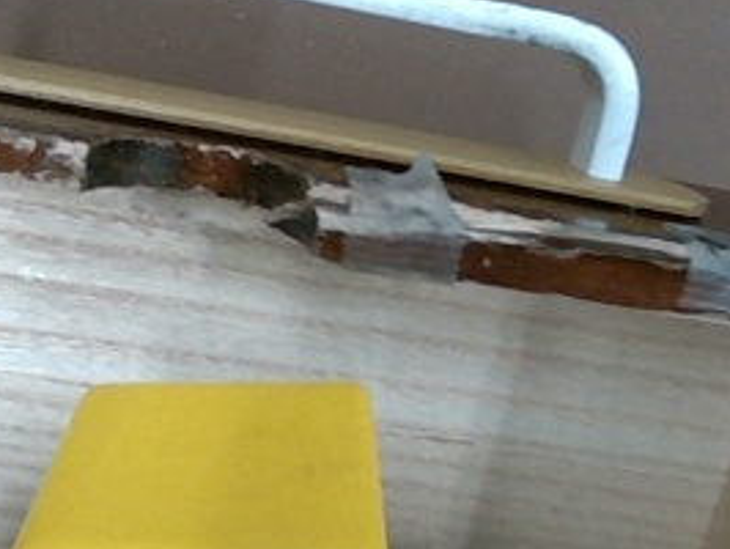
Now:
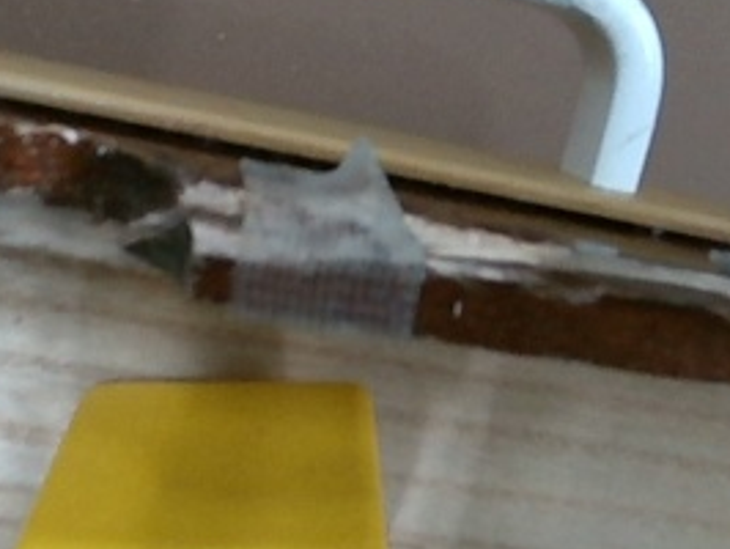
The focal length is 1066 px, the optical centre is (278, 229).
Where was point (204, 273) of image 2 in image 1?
[326, 241]
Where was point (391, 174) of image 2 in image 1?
[444, 172]
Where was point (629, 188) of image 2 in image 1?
[615, 177]
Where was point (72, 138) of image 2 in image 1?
[236, 154]
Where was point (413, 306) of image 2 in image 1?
[458, 261]
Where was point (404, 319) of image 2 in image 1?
[453, 269]
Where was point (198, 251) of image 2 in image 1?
[322, 227]
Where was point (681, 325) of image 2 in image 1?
[633, 272]
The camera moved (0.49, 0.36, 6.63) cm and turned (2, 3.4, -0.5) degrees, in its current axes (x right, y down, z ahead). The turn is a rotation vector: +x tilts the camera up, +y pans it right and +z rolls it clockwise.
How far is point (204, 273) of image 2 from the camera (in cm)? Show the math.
Match in image 1: (326, 241)
Lens distortion: small
Corrected for the turn = (326, 241) rotated by (-2, -3.4, 0.5) degrees = (262, 278)
Disparity in x = 262 − 204 = 58 px
Pixels from centre = 262 − 278 = -16 px
Depth = (focal length × move right − pixels from centre × move ahead) / disparity = (1066 × 0.49 − (-16) × 6.63) / 58 = (522.34 − (-106.08)) / 58 = 628.42 / 58 = 10.8 cm
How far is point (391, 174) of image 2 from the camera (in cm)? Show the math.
Match in image 1: (444, 172)
Lens distortion: small
Corrected for the turn = (444, 172) rotated by (-2, -3.4, 0.5) degrees = (380, 211)
Disparity in y = 211 − 174 = 37 px
Pixels from centre = 211 − 229 = -18 px
Depth = (focal length × move down − pixels from centre × move ahead) / disparity = (1066 × 0.36 − (-18) × 6.63) / 37 = (383.76 − (-119.34)) / 37 = 503.1 / 37 = 13.6 cm
